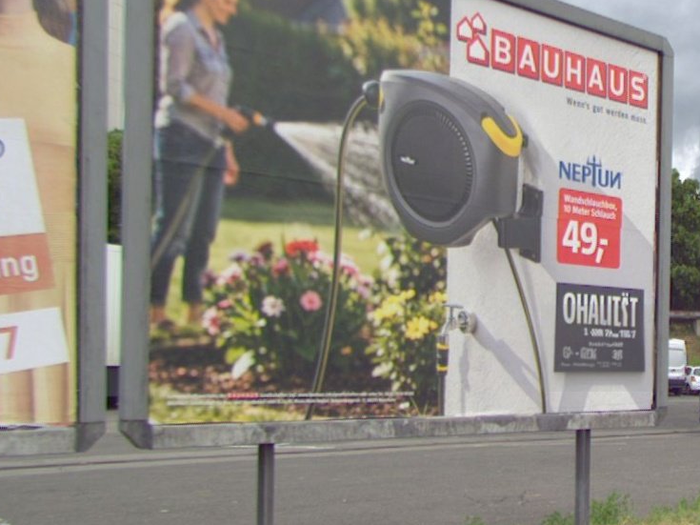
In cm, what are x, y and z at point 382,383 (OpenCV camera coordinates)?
(19, 67, 550)

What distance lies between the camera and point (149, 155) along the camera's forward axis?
4.98 m

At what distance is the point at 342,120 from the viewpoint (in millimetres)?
5551

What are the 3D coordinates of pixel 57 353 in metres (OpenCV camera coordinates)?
(-1.31, 0.42, 4.76)

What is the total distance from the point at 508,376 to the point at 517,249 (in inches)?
31.7

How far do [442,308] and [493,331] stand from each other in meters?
0.43

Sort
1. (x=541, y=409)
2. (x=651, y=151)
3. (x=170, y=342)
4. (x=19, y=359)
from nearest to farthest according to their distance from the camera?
(x=19, y=359) < (x=170, y=342) < (x=541, y=409) < (x=651, y=151)

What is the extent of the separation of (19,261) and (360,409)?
6.08 ft

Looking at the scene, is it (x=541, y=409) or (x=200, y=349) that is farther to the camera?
(x=541, y=409)

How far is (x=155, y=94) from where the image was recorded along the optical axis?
505 cm

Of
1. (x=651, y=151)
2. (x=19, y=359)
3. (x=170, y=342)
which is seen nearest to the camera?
(x=19, y=359)

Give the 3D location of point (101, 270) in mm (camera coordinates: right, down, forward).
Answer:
(-1131, 48, 4844)

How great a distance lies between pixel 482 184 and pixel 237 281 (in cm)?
169

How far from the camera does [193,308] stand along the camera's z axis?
16.7 feet

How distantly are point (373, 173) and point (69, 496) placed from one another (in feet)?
22.1

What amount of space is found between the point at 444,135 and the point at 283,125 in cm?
102

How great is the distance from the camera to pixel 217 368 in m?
5.12

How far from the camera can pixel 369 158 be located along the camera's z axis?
558 cm

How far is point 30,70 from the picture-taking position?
4833mm

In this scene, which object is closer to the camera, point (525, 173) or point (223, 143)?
point (223, 143)

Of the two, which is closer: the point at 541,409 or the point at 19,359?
the point at 19,359

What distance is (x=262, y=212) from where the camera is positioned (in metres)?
5.24

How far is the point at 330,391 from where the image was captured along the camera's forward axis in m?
5.36
